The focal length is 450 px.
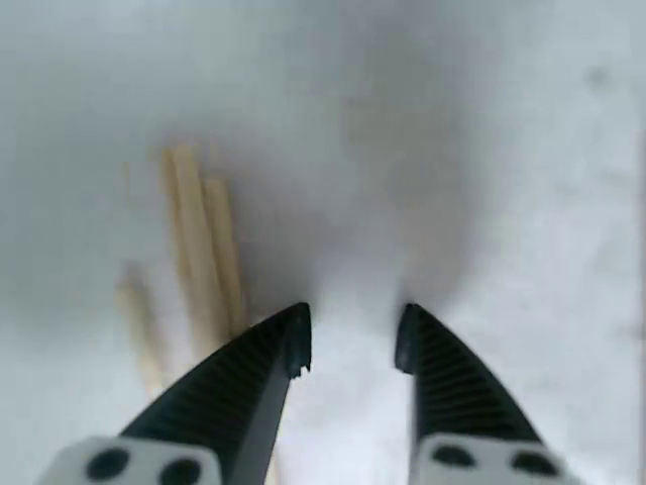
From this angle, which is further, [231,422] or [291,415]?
[291,415]

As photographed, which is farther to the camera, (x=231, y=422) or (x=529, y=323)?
(x=529, y=323)

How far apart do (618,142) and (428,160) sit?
52mm

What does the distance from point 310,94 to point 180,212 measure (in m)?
0.05

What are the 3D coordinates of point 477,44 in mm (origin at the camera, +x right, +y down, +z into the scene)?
(36, -49, 113)

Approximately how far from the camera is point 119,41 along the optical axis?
0.11 meters

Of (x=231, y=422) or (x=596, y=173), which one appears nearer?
(x=231, y=422)

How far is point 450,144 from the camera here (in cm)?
12.1

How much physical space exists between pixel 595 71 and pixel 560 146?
0.066 feet

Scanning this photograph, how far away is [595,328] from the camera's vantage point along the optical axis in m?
0.14

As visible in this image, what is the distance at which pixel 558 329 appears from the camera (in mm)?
139

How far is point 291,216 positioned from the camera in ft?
0.41

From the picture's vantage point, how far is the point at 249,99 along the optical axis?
0.12m

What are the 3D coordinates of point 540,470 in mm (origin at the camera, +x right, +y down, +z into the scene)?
(34, 37, 74)

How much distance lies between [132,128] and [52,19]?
30 millimetres

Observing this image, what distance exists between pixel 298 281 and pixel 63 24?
0.09 m

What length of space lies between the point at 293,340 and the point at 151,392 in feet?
0.17

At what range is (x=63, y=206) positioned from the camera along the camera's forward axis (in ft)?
0.39

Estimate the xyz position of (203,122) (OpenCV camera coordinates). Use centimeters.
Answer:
(-3.3, -3.0, 11.6)

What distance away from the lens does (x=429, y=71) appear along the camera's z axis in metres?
0.12

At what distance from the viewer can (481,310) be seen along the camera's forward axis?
0.445ft
